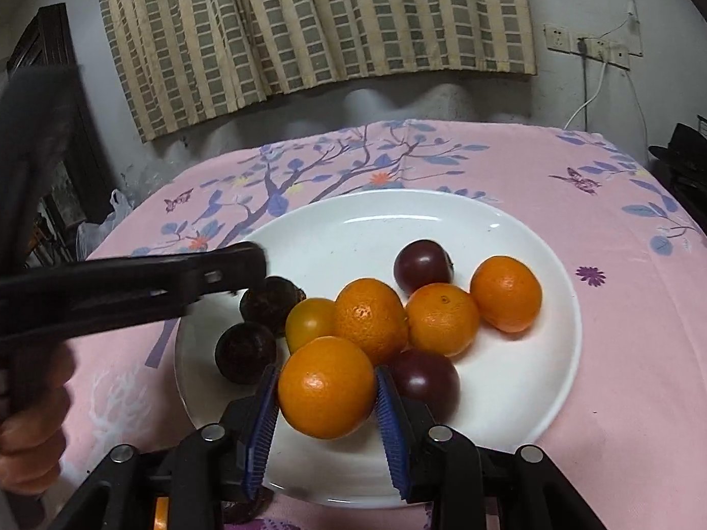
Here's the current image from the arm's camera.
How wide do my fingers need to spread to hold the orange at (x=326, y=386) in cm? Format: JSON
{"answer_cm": 3.7}
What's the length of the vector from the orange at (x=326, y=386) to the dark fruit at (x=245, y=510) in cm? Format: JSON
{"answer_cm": 8.5}
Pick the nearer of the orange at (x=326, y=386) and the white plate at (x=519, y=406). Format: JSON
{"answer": "orange"}
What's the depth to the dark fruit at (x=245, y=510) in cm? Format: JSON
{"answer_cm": 12.0}
